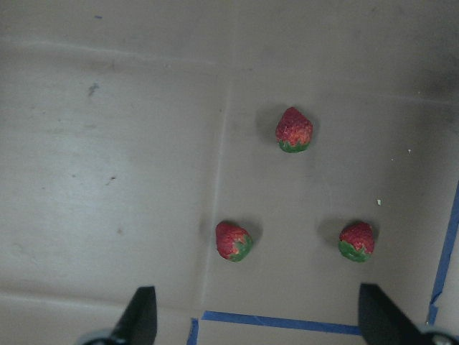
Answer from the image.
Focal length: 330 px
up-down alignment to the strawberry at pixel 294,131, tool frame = 8.0 cm up
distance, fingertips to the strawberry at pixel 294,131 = 15.5 cm
